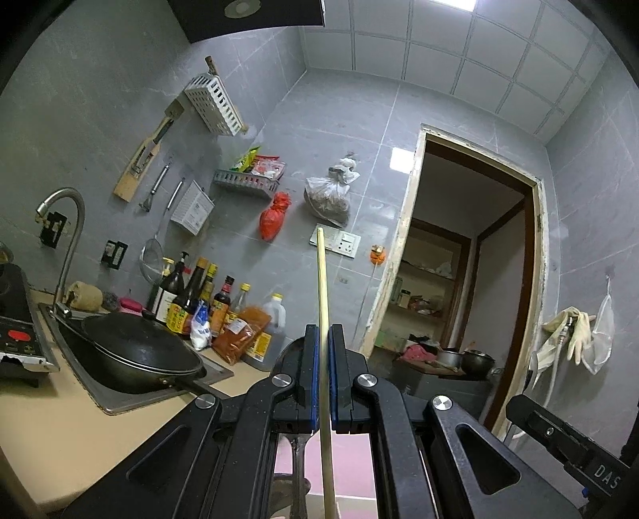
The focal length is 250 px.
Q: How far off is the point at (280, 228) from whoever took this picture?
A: Roughly 916 millimeters.
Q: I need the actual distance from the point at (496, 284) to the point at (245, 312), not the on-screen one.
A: Roughly 1630 millimeters.
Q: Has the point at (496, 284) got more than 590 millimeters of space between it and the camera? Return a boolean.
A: True
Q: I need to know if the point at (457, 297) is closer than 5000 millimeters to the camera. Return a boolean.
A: True
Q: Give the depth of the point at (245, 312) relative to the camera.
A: Roughly 776 millimeters.
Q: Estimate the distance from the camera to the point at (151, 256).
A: Roughly 678 millimeters.
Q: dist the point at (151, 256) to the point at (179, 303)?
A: Roughly 198 millimeters.
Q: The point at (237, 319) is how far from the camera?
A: Roughly 750 millimeters.
